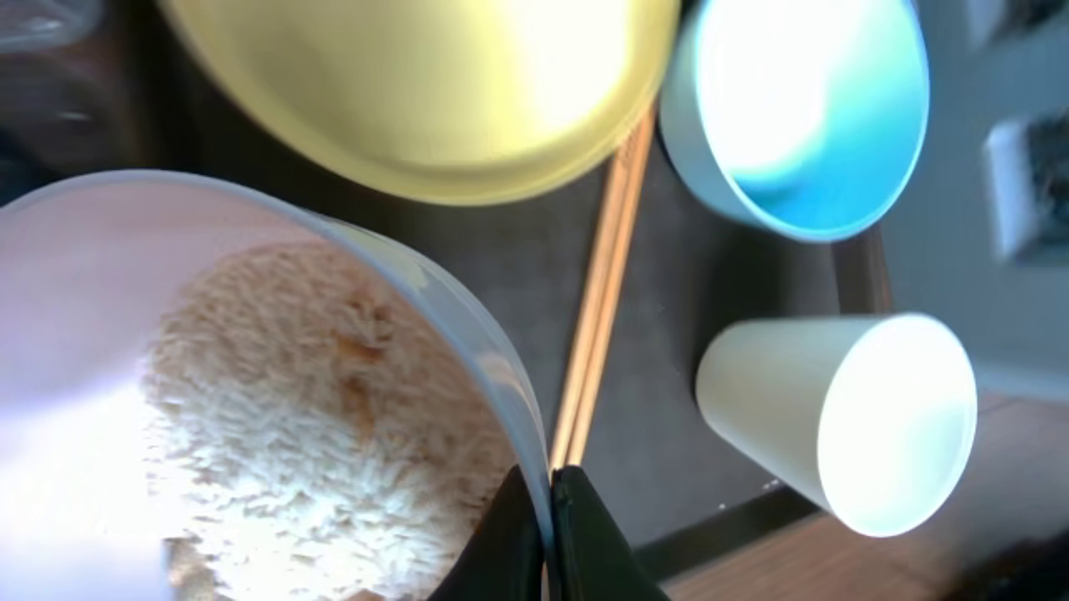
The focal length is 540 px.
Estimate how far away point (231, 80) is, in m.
0.17
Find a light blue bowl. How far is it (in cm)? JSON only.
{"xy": [795, 92], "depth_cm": 26.1}
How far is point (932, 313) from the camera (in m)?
0.28
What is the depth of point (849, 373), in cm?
18.5
